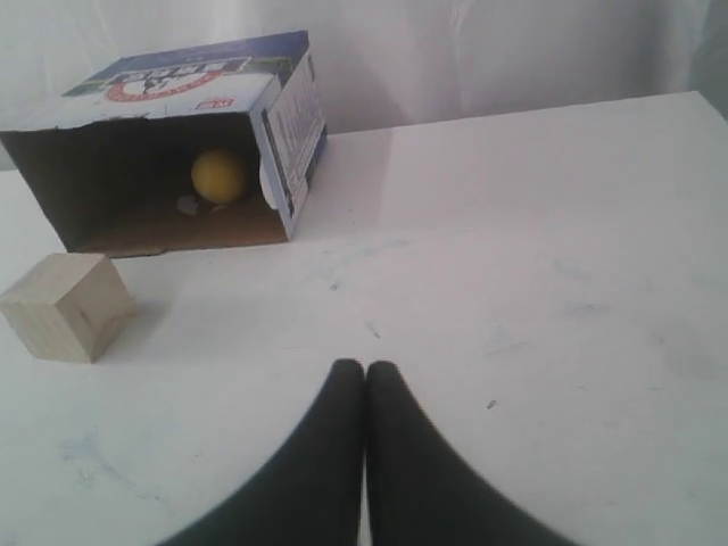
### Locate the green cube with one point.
I'd need a view that shows the green cube, and this one doesn't.

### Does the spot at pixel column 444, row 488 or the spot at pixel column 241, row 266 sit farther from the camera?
the spot at pixel column 241, row 266

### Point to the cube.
column 66, row 305

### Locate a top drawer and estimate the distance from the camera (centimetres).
I don't see the top drawer anywhere in the frame.

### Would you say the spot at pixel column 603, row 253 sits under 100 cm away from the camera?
yep

